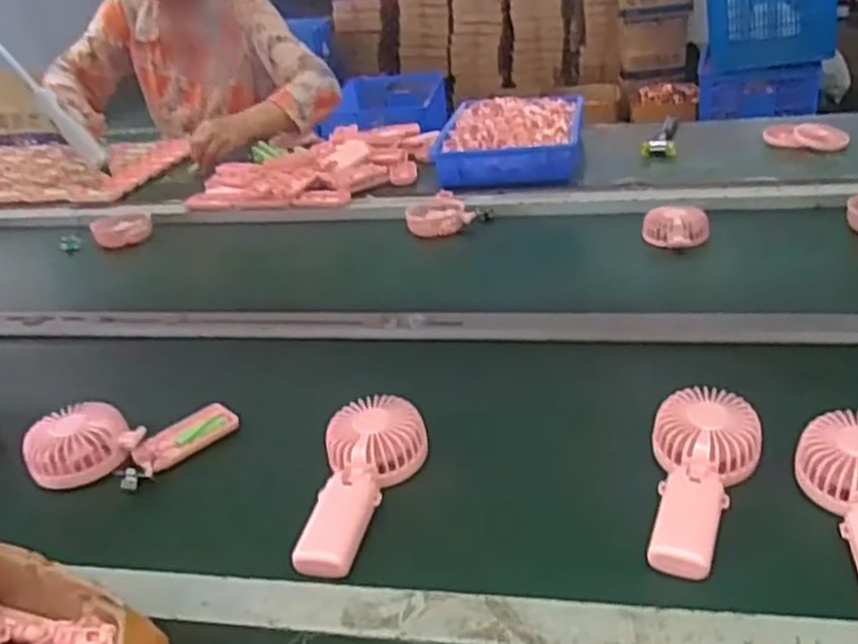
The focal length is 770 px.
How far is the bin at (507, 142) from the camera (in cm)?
143.8
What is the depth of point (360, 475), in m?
0.611
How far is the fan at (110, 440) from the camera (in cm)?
72.1
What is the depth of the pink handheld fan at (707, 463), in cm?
60.3
